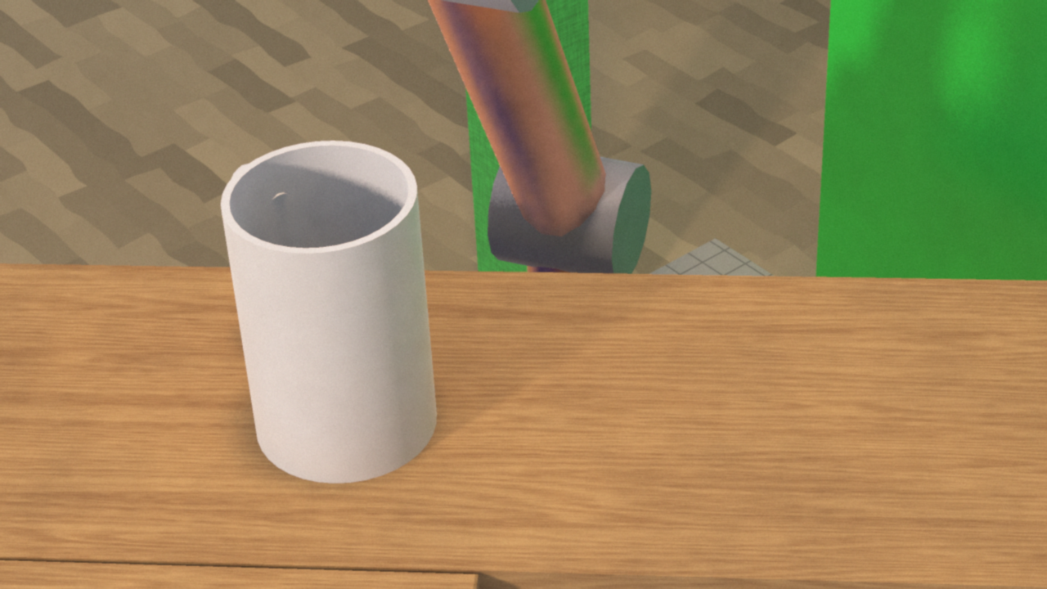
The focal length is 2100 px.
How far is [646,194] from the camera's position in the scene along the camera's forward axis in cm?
105.0

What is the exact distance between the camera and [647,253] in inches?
103.56

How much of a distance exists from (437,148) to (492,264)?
455 millimetres

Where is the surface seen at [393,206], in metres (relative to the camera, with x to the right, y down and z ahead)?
(-0.048, -0.033, 0.780)

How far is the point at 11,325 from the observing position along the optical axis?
2.868ft

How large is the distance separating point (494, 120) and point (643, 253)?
171.1 cm

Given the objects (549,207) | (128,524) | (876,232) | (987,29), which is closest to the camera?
(128,524)

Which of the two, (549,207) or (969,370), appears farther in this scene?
(549,207)

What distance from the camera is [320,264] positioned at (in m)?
0.727

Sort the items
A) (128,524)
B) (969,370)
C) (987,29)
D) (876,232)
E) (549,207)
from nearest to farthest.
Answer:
(128,524) → (969,370) → (549,207) → (987,29) → (876,232)

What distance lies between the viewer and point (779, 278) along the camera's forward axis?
0.878 meters

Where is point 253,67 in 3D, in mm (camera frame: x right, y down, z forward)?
(-387, -326, 3024)

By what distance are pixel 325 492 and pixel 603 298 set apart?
6.14 inches

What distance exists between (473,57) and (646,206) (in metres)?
0.200

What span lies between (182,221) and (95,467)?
6.403ft

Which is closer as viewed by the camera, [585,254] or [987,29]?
[585,254]

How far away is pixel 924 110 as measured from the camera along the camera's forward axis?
1.237 meters

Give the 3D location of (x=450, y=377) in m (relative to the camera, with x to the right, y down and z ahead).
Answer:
(-0.029, 0.033, 0.835)

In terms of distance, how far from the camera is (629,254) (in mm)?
1042

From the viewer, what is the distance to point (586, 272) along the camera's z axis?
1.029 m

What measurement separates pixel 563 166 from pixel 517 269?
4.639ft

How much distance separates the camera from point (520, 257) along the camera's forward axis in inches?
40.90

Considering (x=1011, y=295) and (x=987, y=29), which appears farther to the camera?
(x=987, y=29)
